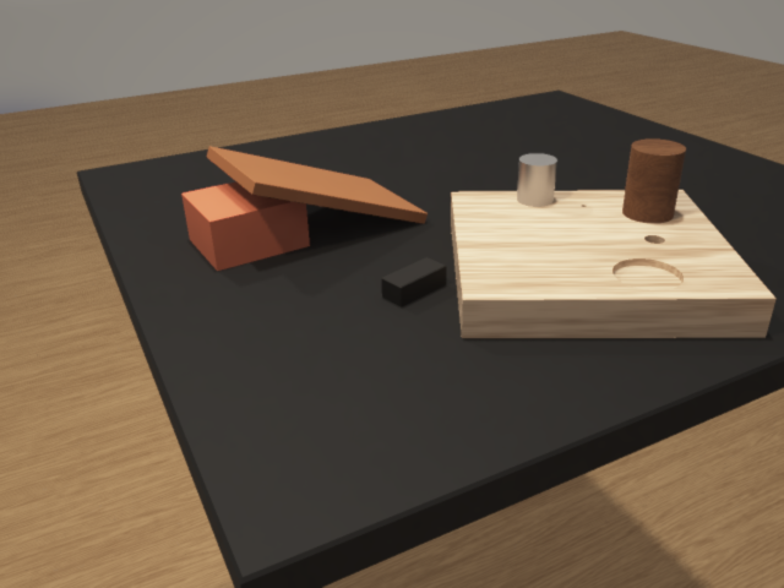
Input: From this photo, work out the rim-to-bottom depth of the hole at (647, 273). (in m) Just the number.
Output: 0.006
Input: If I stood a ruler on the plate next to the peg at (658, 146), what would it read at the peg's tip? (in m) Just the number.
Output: 0.060
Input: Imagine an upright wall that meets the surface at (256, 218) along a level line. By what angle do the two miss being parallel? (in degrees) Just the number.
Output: 1
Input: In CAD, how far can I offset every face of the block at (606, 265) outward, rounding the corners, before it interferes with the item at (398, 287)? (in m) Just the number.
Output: 0.008
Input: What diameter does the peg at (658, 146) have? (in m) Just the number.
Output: 0.043
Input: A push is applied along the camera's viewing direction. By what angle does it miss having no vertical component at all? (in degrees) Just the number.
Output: 30
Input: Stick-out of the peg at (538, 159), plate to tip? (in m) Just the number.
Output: 0.038
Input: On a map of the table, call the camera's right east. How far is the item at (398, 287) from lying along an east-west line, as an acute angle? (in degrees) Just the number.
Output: 43
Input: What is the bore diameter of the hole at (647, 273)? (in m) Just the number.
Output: 0.050
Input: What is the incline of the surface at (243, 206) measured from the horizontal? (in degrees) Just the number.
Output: 1
